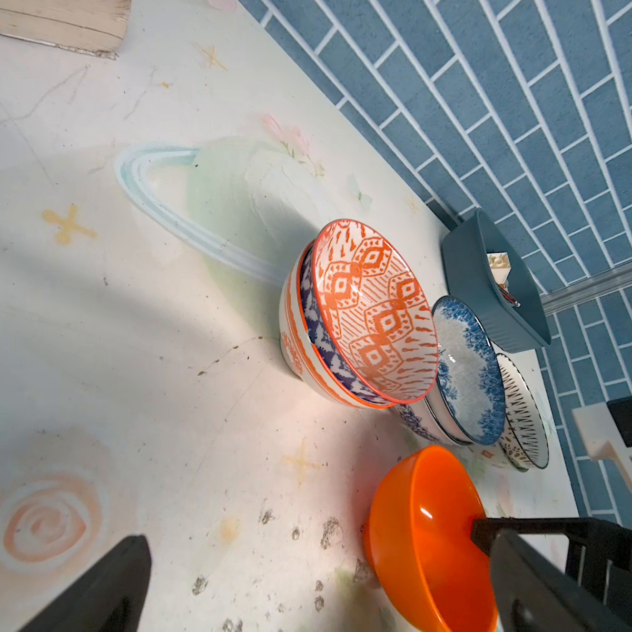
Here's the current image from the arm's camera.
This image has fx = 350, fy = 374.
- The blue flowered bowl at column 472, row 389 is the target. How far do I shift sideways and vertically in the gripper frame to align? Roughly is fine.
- 0.14 metres to the right and 0.10 metres down
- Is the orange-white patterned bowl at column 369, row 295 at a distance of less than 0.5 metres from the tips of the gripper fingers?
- Yep
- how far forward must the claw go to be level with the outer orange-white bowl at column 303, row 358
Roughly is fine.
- About 0.12 metres
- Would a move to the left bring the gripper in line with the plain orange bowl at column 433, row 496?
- Nope
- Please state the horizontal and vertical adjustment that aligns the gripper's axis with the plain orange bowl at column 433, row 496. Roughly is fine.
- 0.09 metres to the right and 0.14 metres down
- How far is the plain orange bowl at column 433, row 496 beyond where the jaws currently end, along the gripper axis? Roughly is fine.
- About 0.13 metres
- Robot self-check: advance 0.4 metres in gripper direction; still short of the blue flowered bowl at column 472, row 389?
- Nope
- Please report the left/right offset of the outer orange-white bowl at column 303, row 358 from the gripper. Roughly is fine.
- 0.01 metres to the left
